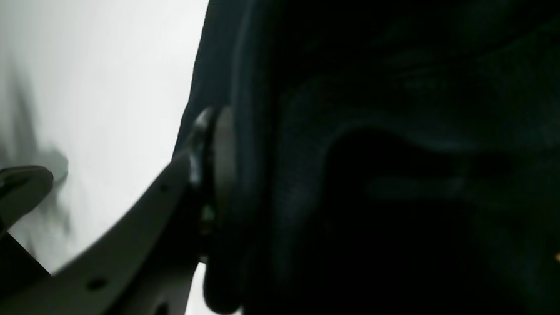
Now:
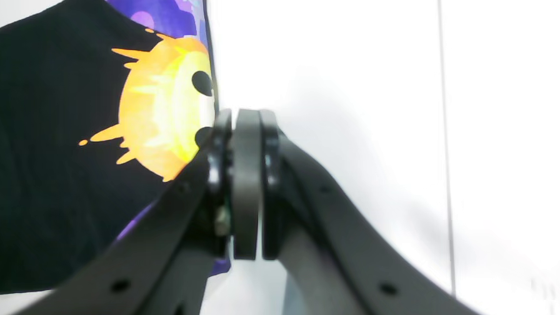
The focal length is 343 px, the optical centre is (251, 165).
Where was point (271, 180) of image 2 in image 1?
moved
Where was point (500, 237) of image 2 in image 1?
out of view
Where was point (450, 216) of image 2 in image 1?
out of view
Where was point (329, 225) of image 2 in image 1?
on the gripper
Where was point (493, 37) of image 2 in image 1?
out of view
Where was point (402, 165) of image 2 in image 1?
out of view
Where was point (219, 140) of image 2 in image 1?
on the gripper
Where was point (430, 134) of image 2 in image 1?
out of view
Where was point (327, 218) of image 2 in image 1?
on the gripper
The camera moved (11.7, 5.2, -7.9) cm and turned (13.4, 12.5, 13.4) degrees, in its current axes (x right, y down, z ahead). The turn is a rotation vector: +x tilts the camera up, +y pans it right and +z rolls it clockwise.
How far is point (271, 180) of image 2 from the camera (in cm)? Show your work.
Match in image 1: it moved, so can't triangulate
Estimated depth: about 9.2 cm
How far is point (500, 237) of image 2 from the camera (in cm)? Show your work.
Match in image 1: out of view, so can't triangulate
Estimated depth: about 15.4 cm
